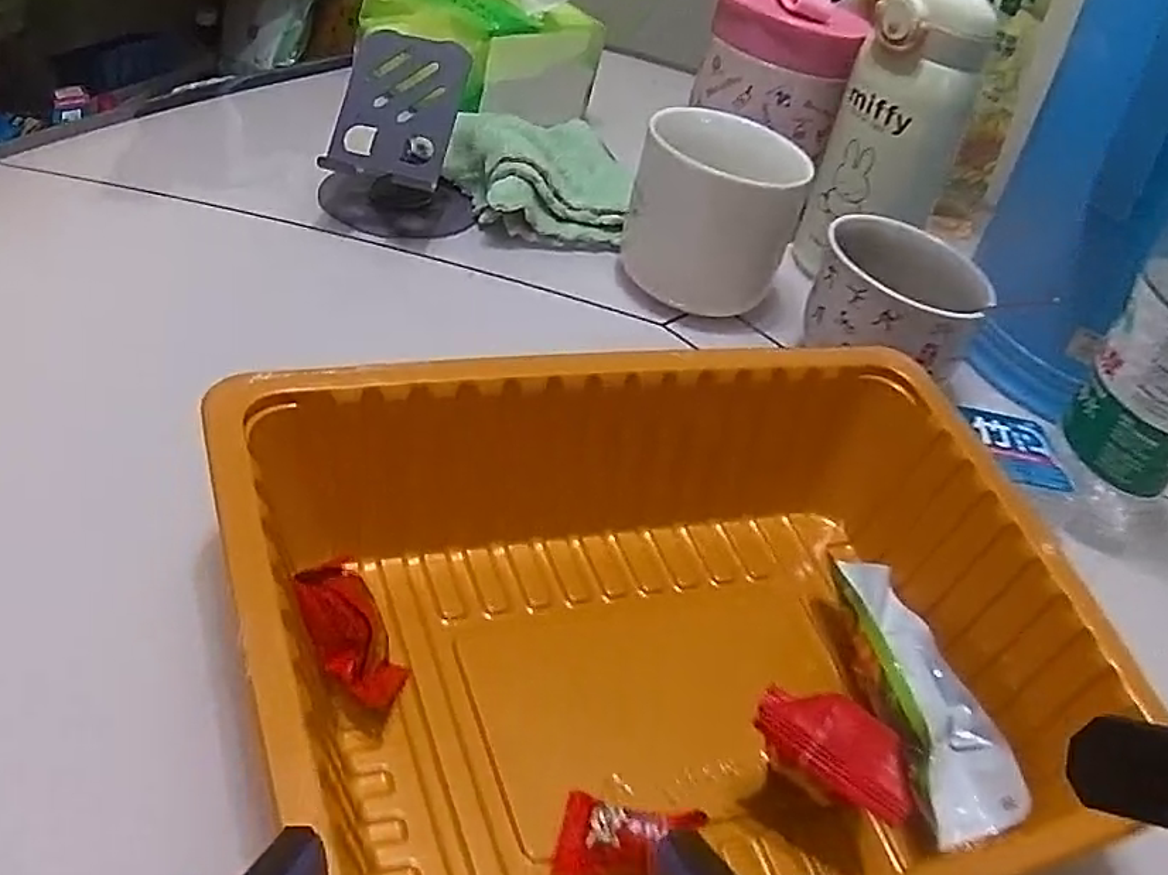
Q: In a per-half count of items, which half's total, right or left, does the red candy packet at (x=823, y=742) not add to?
[a] left [b] right
A: a
Q: To centre the red candy packet at (x=823, y=742) by extending the frame, which side should I extend, right or left?
[a] right [b] left
A: a
